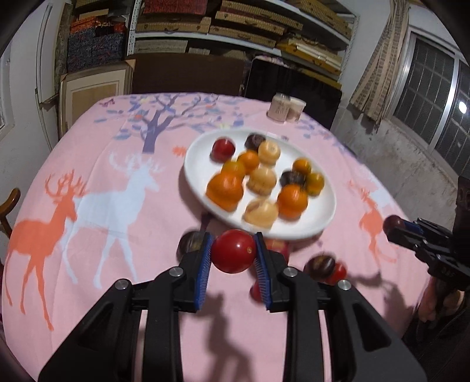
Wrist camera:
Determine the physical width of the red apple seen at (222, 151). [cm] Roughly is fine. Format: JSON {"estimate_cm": 4}
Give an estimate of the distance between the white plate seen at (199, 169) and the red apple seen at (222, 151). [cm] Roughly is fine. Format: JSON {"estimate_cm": 5}
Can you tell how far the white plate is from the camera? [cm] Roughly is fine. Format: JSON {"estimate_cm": 27}
